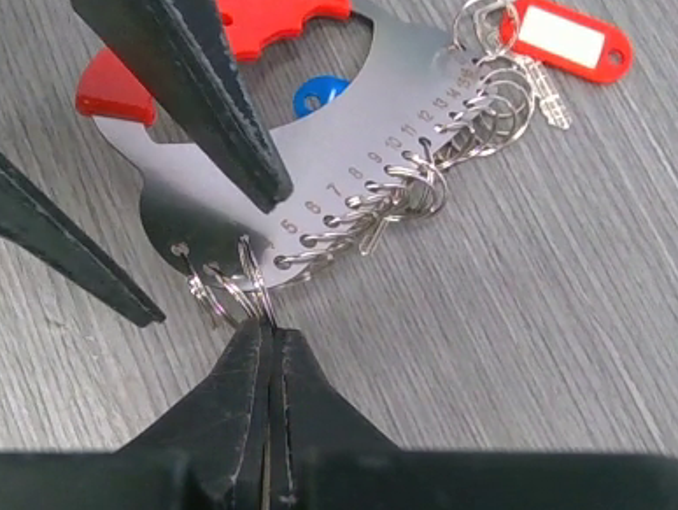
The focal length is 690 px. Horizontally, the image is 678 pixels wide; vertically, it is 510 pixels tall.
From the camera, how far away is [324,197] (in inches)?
7.08

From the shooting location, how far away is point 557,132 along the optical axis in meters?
0.249

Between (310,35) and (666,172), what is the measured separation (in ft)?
0.442

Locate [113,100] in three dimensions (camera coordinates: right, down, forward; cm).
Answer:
(-5.7, -3.9, 16.8)

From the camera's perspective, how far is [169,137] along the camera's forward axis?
216 mm

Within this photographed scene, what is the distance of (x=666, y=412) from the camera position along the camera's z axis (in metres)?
0.232

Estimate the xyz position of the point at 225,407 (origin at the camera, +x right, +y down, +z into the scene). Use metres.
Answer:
(-0.016, 0.022, 0.096)

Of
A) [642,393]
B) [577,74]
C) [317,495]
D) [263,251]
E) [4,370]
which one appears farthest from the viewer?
[577,74]

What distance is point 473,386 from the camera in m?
0.224

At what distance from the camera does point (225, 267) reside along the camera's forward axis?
161 millimetres

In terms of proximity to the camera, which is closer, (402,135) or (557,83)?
(402,135)

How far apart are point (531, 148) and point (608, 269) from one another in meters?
0.049

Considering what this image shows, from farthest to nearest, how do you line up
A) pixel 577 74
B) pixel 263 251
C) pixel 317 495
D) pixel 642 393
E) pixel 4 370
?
pixel 577 74, pixel 642 393, pixel 4 370, pixel 263 251, pixel 317 495

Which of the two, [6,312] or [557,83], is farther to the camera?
[557,83]

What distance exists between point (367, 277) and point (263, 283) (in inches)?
2.82

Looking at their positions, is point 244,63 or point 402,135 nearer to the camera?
point 402,135

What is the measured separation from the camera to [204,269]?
161 millimetres

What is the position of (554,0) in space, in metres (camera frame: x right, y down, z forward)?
(0.079, -0.094, 0.261)

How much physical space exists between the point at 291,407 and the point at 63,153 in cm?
15.8

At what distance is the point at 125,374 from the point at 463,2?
177 mm

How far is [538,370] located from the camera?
228 millimetres

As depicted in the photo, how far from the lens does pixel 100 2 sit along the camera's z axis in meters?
0.133

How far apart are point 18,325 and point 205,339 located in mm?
58
